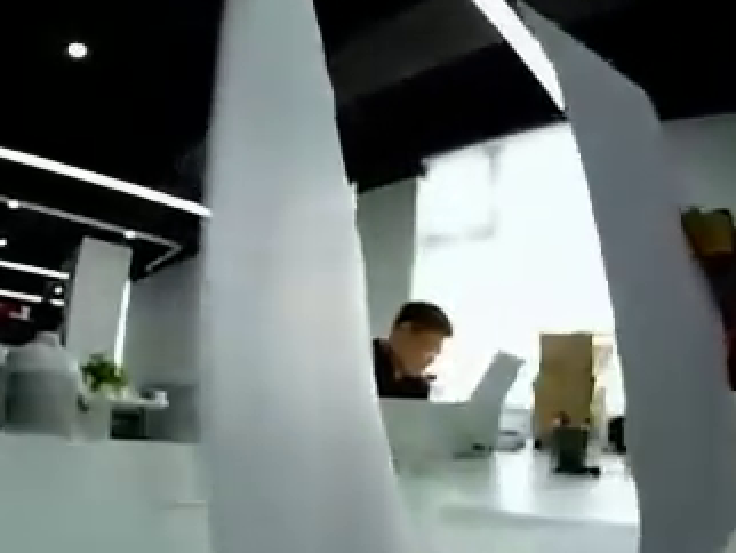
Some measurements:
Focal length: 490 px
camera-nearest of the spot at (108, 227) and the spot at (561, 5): spot at (561, 5)
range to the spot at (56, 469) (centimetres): 52
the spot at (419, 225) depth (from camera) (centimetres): 353
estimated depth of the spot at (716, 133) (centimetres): 213
